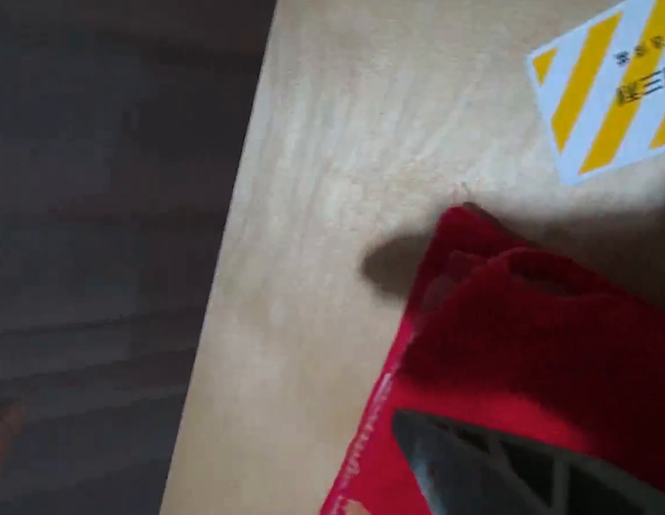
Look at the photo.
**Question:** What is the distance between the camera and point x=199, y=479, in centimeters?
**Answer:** 28.8cm

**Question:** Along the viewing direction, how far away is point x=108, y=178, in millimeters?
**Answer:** 784mm

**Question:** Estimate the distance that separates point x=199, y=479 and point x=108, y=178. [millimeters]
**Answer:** 607mm

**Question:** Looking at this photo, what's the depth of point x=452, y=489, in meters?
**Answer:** 0.096m

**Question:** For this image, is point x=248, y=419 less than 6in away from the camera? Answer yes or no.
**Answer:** No

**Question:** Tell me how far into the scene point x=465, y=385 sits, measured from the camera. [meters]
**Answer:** 0.159m

